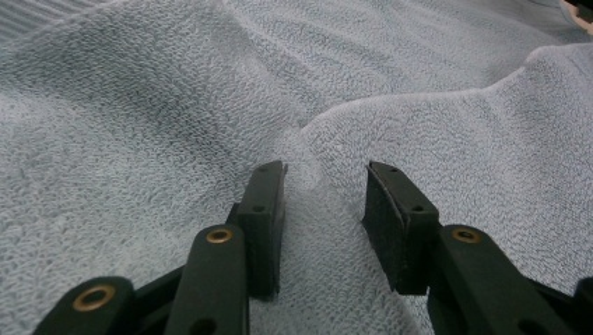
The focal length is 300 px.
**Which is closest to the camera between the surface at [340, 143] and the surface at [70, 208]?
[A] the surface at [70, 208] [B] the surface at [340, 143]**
[A] the surface at [70, 208]

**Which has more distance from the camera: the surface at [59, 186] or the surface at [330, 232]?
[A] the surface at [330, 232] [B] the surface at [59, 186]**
[A] the surface at [330, 232]

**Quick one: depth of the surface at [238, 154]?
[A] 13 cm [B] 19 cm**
[A] 13 cm

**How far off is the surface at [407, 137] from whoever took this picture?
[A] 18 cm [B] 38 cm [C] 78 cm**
[A] 18 cm

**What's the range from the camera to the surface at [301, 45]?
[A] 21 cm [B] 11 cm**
[A] 21 cm

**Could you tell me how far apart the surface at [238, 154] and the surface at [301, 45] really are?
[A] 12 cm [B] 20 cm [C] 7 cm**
[A] 12 cm

